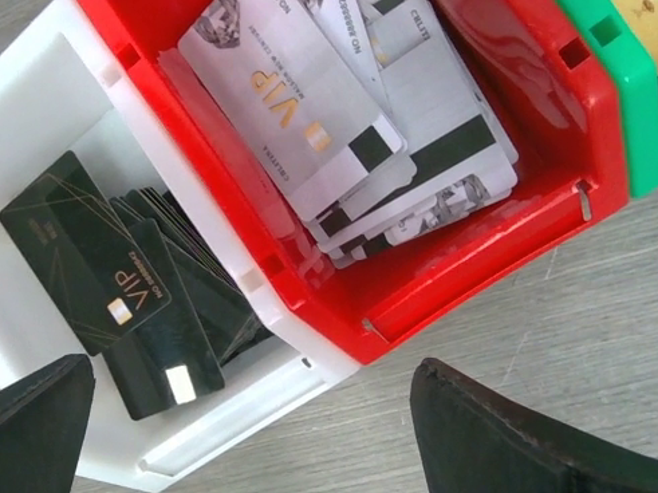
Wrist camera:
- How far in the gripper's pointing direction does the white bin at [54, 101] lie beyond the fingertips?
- approximately 13.8 centimeters
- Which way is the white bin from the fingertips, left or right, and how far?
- left: 8.2 centimeters
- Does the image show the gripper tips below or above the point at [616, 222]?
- below
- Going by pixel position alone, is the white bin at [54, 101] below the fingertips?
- no
